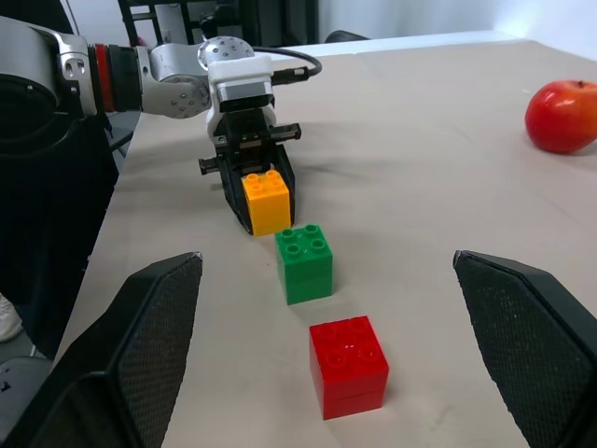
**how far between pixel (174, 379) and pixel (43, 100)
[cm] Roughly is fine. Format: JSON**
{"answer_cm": 30}

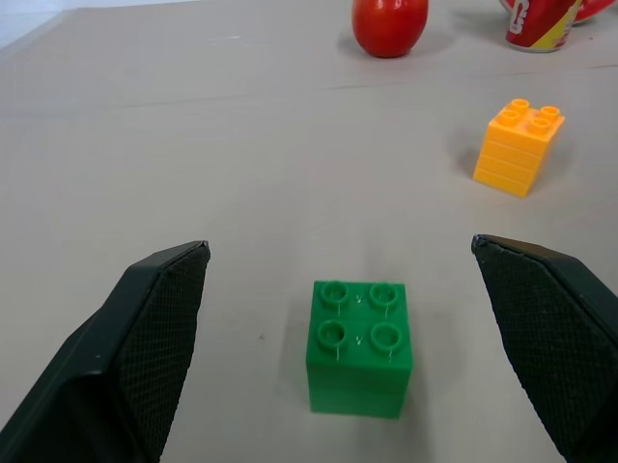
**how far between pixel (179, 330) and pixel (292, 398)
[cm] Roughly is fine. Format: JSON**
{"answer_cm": 8}

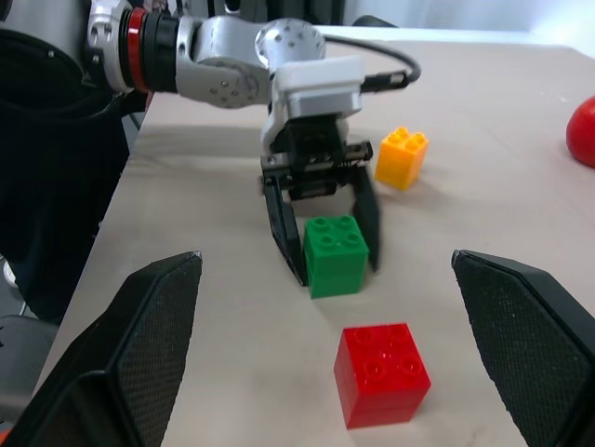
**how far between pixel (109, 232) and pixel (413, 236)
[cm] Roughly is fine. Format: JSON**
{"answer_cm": 22}

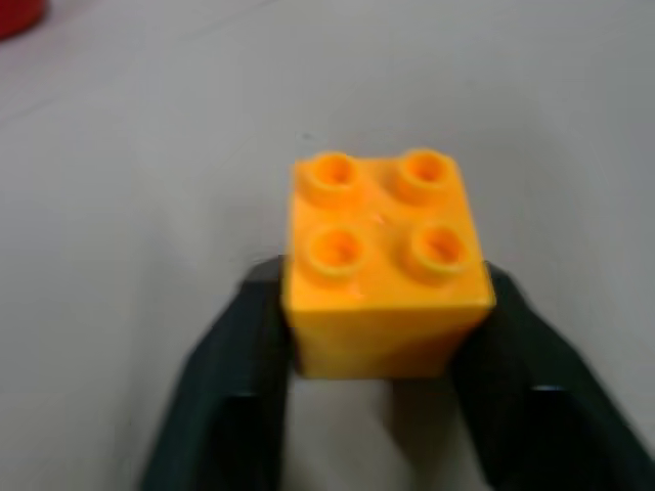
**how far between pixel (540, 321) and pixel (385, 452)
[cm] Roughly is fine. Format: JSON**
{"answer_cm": 4}

